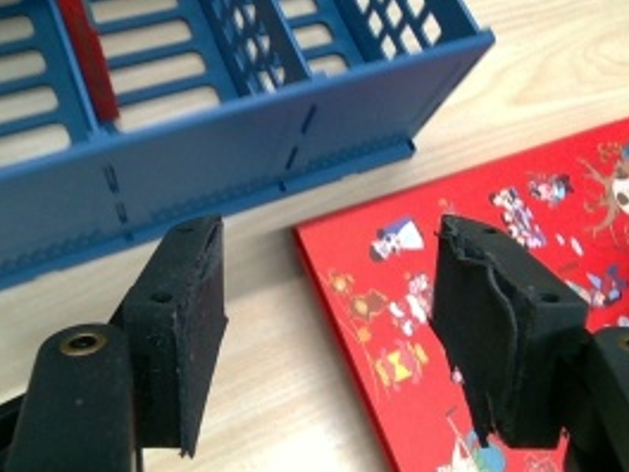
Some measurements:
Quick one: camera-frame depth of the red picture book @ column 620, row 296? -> 11.0 inches
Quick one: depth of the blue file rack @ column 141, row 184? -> 8.0 inches
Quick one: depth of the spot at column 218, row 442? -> 9.1 inches
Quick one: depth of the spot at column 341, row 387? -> 10.0 inches
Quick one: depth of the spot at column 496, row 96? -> 13.2 inches
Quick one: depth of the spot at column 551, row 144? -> 11.9 inches
